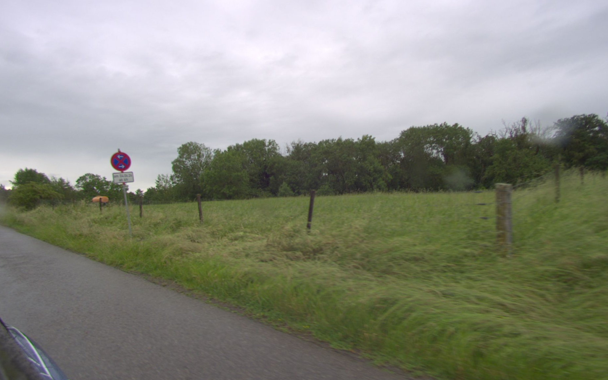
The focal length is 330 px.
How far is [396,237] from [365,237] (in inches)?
22.5

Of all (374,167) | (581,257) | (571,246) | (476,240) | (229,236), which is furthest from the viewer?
(374,167)

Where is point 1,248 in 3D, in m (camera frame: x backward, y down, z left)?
(-10.28, 1.81, 9.66)

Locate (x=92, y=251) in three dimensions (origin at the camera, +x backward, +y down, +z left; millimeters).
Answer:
(-9124, 1681, 5974)

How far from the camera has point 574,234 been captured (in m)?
4.69

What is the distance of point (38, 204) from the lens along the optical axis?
82.5 feet

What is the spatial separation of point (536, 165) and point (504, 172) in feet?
19.0

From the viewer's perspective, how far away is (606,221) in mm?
4826

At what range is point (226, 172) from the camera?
7337 cm

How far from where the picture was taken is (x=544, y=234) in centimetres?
505

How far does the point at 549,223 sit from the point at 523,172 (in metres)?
74.2

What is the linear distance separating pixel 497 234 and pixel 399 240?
61.6 inches

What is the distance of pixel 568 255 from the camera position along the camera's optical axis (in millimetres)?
4356

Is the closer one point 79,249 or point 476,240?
point 476,240

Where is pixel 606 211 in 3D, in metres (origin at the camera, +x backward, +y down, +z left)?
(-5.09, 0.32, -4.58)

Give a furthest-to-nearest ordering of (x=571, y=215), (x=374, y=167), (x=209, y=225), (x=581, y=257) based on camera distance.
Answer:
(x=374, y=167), (x=209, y=225), (x=571, y=215), (x=581, y=257)

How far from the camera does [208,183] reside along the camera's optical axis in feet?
234

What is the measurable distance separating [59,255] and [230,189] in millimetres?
65431

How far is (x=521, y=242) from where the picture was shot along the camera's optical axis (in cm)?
479

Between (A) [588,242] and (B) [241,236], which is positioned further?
(B) [241,236]

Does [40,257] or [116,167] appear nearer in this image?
[40,257]

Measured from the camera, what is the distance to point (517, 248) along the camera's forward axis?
459 centimetres

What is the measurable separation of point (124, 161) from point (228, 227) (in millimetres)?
4290
